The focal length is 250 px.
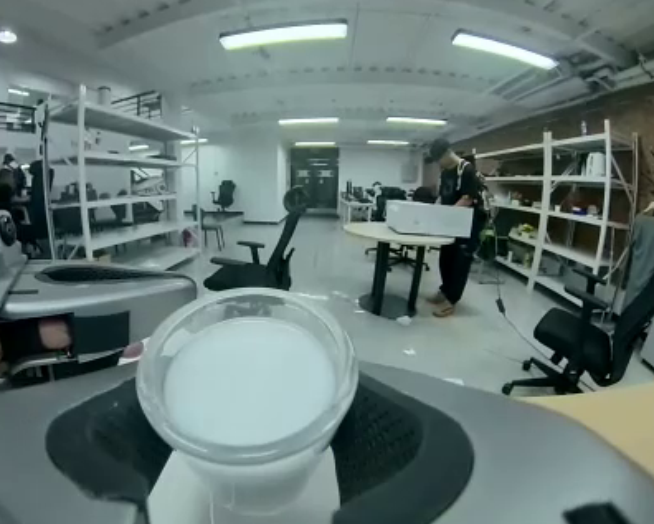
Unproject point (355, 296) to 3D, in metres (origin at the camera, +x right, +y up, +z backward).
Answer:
(0.308, -0.365, -2.704)

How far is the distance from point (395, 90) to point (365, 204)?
100.48 inches

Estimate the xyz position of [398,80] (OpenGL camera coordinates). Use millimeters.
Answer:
(1207, 2621, -3243)

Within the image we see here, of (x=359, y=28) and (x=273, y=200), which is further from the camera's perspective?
(x=273, y=200)

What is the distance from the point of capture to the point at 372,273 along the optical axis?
3452mm

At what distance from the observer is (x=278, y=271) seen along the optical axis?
1.686 meters

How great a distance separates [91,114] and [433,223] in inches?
122.44

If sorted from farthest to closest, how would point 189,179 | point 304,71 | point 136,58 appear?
1. point 189,179
2. point 304,71
3. point 136,58

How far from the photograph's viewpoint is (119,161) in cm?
170.8

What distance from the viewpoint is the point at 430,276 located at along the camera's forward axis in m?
3.424

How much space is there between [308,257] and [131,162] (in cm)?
281.4

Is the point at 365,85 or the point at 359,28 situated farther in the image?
the point at 365,85

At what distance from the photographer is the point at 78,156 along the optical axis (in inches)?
45.88

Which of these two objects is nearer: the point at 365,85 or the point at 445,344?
the point at 445,344

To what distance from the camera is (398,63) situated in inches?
116.71

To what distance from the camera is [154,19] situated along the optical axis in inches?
51.54

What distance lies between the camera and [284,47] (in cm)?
243.4

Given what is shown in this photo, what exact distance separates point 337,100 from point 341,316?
4.204m

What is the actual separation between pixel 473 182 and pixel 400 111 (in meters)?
3.917

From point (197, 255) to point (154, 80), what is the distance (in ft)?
9.430

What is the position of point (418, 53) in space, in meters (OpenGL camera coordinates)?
(1.342, 2.579, -2.643)

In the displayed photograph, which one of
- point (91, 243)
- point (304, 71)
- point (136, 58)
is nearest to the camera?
point (91, 243)

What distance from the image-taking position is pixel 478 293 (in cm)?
295.6
